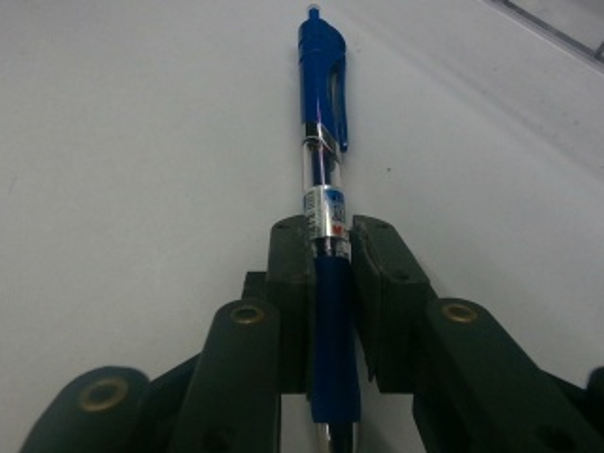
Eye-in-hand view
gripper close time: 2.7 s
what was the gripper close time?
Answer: 2.7 s
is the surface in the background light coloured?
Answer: Yes, it's a pale grey-white.
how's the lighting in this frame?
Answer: dim, greyish
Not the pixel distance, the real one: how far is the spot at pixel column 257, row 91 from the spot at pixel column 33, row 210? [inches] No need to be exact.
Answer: 3 inches
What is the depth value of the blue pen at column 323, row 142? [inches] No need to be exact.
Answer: 4 inches
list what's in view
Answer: blue pen, dark gripper jaws, pale surface
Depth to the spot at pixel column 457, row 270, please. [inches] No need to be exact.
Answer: 5 inches
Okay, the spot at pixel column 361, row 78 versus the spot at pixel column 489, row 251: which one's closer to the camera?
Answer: the spot at pixel column 489, row 251
